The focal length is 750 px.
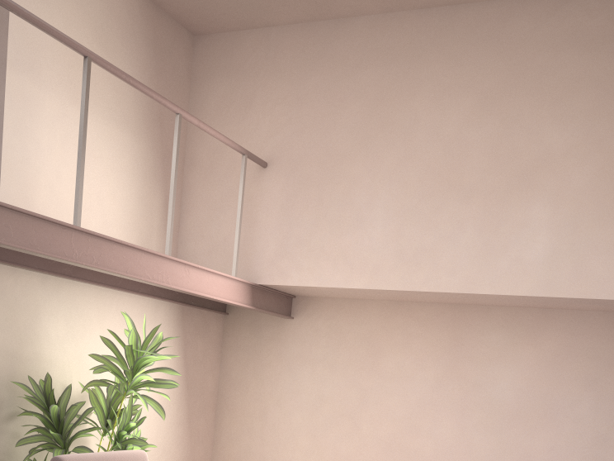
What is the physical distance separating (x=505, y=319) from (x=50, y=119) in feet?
11.9

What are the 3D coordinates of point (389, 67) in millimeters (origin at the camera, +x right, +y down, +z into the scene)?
(620, -1157, 6182)

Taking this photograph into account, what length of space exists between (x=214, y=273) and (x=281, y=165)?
1.17 metres

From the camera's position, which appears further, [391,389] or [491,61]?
[391,389]

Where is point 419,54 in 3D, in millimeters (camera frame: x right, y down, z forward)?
(826, -1223, 6097)

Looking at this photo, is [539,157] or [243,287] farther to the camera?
[243,287]

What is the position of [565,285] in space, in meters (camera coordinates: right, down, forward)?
(1.78, 0.37, 5.25)

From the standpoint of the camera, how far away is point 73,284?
5414 millimetres

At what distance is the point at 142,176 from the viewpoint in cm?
633

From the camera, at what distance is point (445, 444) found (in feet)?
19.7

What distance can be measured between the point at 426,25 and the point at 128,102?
228 centimetres

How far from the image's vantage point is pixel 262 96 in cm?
663

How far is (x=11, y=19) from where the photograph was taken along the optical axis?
17.2 feet

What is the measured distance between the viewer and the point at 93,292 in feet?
18.4

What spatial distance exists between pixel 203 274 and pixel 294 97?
1.71 m

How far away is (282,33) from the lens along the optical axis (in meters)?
6.66

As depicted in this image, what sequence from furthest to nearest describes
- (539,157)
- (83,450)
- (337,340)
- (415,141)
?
(337,340) > (415,141) > (539,157) > (83,450)

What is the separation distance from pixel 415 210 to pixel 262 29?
2030 millimetres

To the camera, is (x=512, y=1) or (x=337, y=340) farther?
(x=337, y=340)

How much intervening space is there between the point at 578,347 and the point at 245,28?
3.69m

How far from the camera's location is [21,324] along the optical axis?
496 centimetres

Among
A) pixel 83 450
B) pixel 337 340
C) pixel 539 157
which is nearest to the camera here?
pixel 83 450

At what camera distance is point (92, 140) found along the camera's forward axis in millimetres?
5834
